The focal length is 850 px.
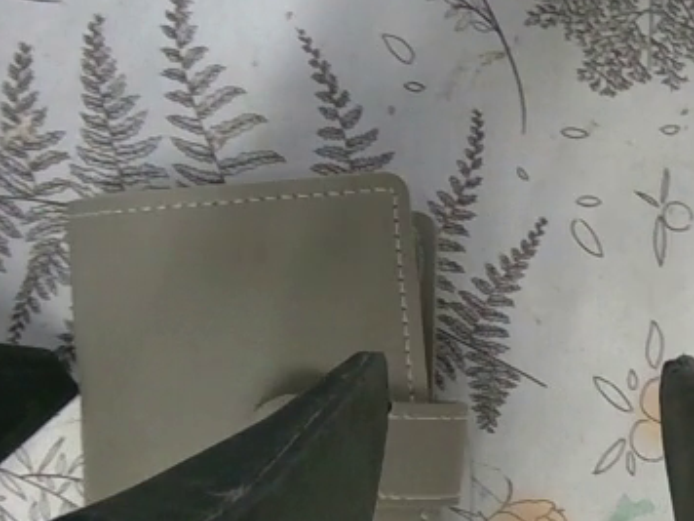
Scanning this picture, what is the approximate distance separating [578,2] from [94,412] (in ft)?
0.444

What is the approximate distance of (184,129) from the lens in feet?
0.661

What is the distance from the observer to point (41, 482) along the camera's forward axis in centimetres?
20.9

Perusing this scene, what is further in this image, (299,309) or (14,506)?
(14,506)

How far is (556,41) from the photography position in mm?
184

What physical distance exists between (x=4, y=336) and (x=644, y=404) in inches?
5.74

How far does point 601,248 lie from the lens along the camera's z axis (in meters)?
0.182

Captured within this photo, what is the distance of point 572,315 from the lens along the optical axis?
0.184 m

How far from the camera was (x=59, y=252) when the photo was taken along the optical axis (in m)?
0.208

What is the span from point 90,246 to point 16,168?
3.8 centimetres

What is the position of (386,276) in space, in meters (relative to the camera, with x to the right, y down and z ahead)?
(0.009, 0.003, 0.171)

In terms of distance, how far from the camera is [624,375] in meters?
0.182

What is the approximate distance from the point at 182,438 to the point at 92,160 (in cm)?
6.8

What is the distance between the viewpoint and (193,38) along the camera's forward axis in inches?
7.90

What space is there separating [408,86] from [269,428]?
10.3cm

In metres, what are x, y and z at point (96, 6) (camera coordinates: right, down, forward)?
(-0.054, -0.057, 0.205)

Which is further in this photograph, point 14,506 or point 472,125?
point 14,506

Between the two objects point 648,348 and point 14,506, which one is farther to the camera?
point 14,506

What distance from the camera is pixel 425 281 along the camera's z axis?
0.622 feet

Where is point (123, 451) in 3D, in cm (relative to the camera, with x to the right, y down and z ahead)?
(-4.4, 3.9, 18.5)

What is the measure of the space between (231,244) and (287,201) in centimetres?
1.4
